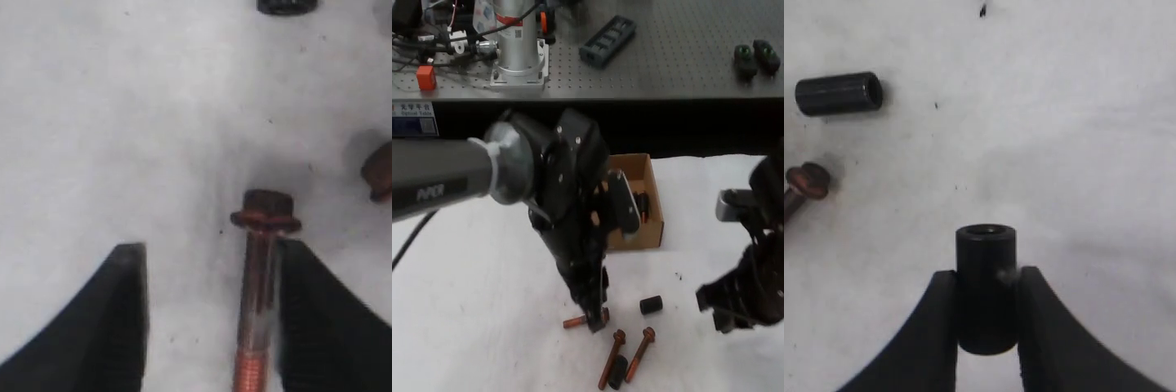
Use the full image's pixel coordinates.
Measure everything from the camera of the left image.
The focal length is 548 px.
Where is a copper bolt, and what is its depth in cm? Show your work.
Location: (259, 310)
Edge pixels: (266, 189), (266, 381)
Apparent span = 381 − 189 = 192 px
Actual span ≈ 5.6 cm
Distance = focal length × actual span / apparent span = 548 × 5.6 / 192 = 16.0 cm
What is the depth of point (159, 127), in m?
0.176
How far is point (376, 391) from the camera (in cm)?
6.4
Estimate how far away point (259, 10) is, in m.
0.174
